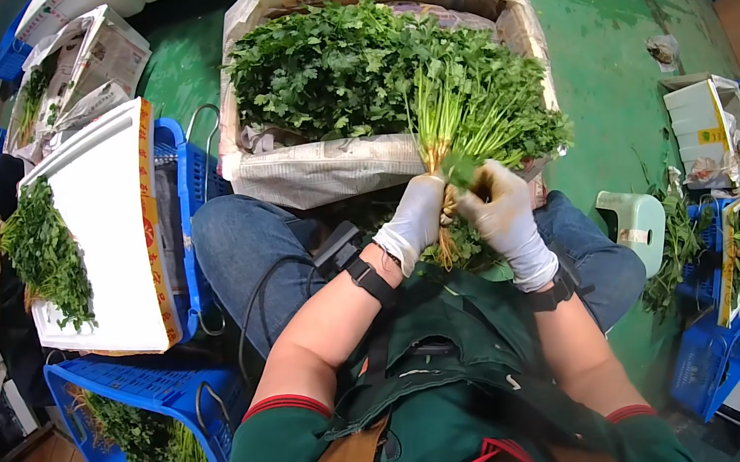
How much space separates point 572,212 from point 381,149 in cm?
45.0

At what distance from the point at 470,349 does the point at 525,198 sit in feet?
0.668

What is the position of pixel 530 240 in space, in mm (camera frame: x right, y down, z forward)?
(158, 9, 273)

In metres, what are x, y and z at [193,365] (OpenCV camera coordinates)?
(-0.495, 0.361, 0.676)

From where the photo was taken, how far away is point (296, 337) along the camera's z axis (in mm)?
314

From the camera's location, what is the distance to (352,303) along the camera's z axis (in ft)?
1.074

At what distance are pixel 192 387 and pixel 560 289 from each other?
2.160ft

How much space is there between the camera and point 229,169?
0.450 meters

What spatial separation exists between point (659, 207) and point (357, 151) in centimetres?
87.3

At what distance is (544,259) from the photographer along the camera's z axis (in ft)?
0.910

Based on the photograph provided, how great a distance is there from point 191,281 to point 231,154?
0.759 ft

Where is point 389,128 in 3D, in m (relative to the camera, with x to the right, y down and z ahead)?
(0.029, -0.161, 0.459)

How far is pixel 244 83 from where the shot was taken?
37.8cm

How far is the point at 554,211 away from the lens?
0.572 meters

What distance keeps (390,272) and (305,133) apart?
0.949 ft

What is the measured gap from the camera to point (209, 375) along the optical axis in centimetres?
56.6

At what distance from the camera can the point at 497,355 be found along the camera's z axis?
33.4 cm

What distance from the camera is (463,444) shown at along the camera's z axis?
0.168 meters
